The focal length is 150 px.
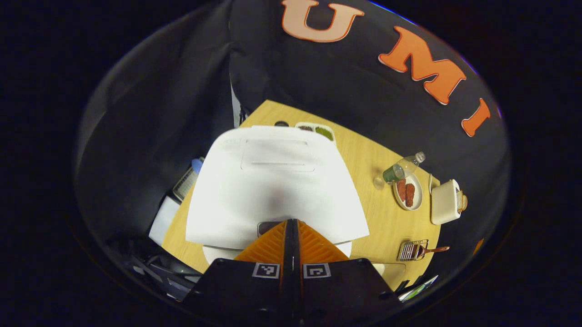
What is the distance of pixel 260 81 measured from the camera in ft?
2.222

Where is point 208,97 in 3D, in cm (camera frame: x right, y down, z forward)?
(-45.4, -43.1, 62.1)

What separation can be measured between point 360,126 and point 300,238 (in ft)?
2.251

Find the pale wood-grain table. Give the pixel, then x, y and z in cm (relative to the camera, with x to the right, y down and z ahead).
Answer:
(368, 213), at (24.7, 17.4, 40.3)

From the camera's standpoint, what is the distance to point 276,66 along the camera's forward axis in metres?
0.553

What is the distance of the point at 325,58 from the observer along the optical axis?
1.338 ft

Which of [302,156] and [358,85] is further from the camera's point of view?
[358,85]

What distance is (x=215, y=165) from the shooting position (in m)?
0.189

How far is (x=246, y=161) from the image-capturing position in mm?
202

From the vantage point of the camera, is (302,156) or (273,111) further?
(273,111)

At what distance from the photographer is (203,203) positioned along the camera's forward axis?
0.496 ft

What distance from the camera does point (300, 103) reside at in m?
0.694

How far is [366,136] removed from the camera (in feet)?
2.193

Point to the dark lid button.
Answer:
[268,226]

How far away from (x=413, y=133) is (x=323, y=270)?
748 mm

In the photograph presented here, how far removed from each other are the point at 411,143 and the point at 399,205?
0.377 metres

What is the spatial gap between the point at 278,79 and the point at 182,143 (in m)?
0.645

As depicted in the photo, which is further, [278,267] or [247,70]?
[247,70]

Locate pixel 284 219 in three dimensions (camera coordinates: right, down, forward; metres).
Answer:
(-0.008, 0.070, 0.158)
